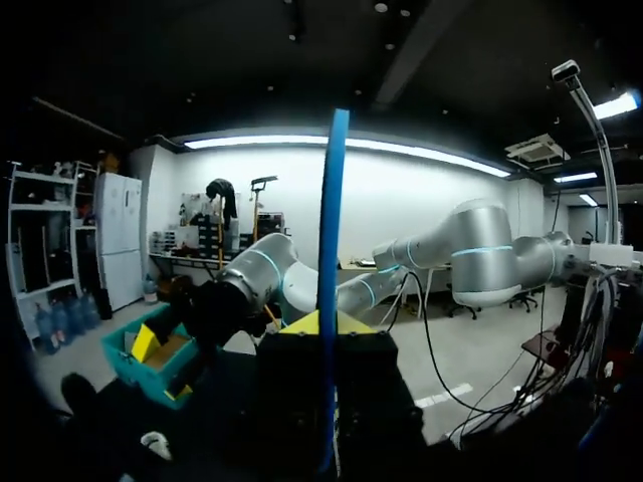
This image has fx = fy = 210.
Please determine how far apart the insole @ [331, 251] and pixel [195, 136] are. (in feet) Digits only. 12.7
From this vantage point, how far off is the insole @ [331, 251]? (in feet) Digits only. 0.3
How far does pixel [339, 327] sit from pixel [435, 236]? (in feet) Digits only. 1.1
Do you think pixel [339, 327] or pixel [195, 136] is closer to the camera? pixel [339, 327]
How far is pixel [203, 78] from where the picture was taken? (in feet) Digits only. 6.8
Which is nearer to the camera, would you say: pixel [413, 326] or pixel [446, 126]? pixel [413, 326]
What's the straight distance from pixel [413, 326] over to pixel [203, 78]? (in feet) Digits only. 15.1
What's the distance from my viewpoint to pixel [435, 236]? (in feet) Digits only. 1.1
